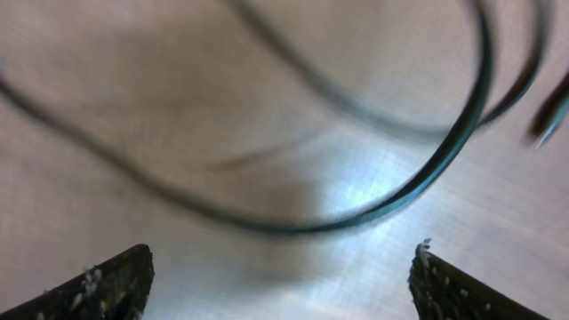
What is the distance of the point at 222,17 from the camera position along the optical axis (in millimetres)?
162

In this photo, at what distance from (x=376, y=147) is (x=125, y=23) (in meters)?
0.16

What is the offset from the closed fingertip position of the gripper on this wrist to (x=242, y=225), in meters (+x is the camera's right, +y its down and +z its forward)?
(-0.023, 0.003, 0.068)

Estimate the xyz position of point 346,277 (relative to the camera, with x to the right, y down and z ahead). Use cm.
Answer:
(3.5, 6.8, 16.8)

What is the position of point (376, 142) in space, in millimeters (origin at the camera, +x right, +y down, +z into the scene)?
(53, -11, 170)

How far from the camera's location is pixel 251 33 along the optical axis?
0.16m

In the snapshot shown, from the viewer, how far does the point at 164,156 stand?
0.16 metres

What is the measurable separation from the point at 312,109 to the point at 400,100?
5.3 centimetres

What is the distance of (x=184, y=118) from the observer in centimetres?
16.0

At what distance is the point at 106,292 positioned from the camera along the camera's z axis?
71 mm

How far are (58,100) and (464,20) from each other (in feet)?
0.79

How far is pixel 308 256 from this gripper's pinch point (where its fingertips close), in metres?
0.07

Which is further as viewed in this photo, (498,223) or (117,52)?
(498,223)

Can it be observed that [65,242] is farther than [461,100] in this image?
No

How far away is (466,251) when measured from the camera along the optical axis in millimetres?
176

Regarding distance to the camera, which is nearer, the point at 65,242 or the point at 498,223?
the point at 65,242

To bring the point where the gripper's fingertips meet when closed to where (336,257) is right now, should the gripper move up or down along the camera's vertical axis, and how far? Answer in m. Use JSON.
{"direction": "down", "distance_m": 0.022}

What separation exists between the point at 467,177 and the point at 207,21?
0.18m

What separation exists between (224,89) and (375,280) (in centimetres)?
14.1

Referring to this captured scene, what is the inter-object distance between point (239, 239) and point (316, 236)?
0.145 feet

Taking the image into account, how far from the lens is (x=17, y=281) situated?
0.15 meters

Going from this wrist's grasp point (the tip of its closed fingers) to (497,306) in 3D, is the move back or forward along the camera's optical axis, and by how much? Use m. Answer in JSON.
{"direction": "back", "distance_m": 0.035}

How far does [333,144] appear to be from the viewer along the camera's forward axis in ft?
0.55

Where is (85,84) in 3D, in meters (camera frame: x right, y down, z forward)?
(-0.109, -0.041, 0.156)

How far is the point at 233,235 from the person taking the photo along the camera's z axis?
0.16m
